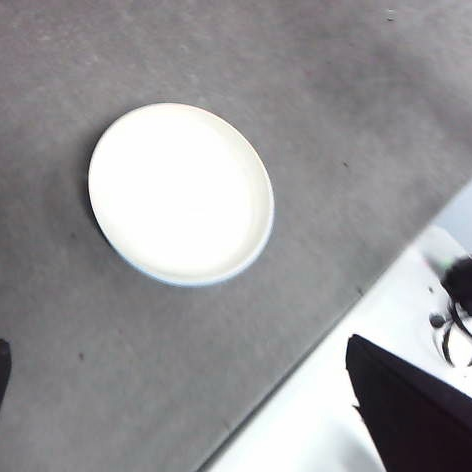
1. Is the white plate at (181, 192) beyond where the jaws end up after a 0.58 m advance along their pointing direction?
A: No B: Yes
A: No
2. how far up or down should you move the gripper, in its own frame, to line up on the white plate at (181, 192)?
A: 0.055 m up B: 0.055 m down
B: 0.055 m down
